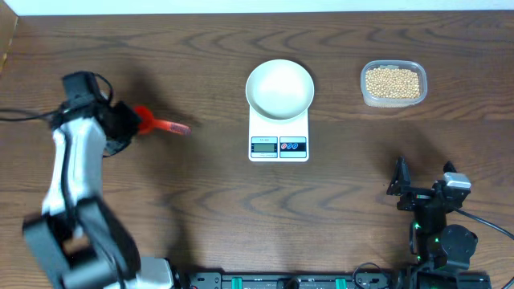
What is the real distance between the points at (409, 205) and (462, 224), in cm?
11.9
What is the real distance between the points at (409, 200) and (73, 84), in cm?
65.0
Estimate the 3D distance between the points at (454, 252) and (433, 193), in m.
0.133
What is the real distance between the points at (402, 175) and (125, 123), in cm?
56.8
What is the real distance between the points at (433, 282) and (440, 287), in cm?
1.3
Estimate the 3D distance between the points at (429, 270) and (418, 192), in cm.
13.9
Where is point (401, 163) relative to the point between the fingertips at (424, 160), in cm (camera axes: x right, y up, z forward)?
-5.4, -0.4, -1.6
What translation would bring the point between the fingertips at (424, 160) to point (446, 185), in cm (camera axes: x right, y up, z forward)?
4.3, -5.1, -0.3
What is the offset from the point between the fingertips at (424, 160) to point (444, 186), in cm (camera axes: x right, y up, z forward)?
4.2, -5.3, 0.2
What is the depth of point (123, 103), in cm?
78.0
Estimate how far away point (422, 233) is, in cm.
68.2
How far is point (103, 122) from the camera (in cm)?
62.0
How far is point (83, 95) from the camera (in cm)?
65.9
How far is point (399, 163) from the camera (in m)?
0.743
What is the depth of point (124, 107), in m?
0.780
